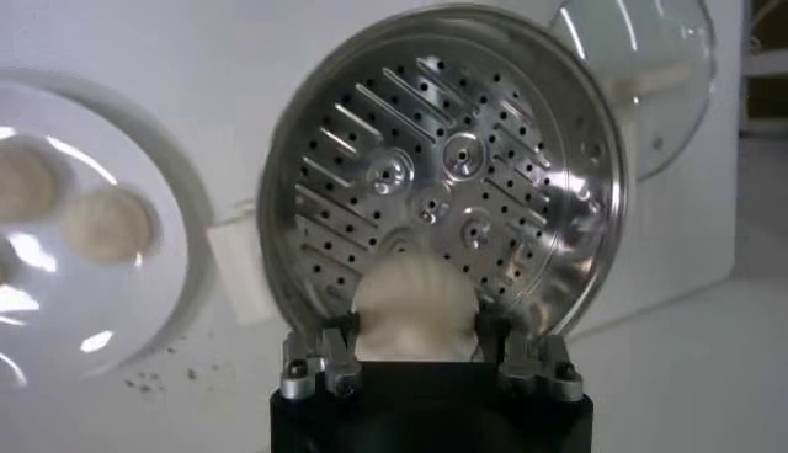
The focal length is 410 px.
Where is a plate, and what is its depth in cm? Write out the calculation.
Location: (86, 312)
Edges: (94, 113), (94, 374)
Size in pixels = 374 - 113 = 261 px
True size ≈ 29.0 cm
Distance from the camera = focal length × true size / size in pixels = 410 × 29.0 / 261 = 45.6 cm
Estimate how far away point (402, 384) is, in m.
0.150
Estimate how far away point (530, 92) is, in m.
0.364
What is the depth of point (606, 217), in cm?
34.8
